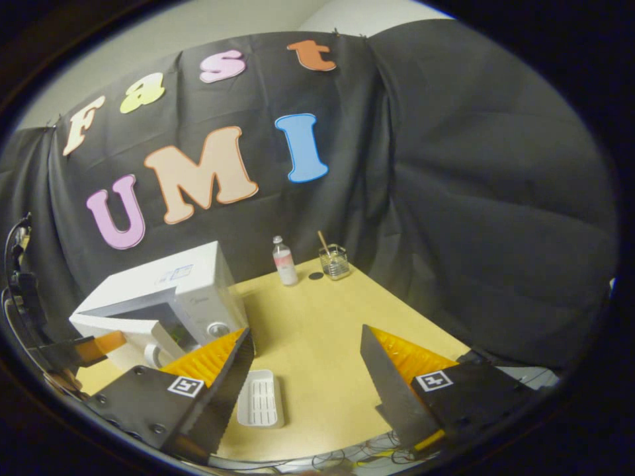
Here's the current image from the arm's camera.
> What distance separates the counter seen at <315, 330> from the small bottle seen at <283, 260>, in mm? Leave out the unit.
302
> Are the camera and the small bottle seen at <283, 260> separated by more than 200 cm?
Nope.
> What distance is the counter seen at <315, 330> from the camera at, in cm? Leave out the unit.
49.4
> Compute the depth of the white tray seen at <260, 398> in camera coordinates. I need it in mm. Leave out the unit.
286
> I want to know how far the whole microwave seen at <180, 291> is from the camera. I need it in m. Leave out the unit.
0.311
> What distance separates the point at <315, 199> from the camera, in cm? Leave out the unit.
82.2
